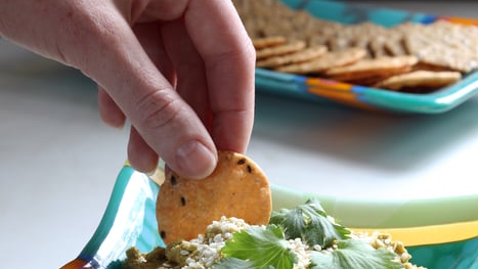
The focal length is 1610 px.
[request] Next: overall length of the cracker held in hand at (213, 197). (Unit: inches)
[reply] 1.9 inches
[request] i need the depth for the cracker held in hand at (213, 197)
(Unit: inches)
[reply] 26.0 inches
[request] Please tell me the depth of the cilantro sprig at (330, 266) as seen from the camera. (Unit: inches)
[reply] 23.2 inches
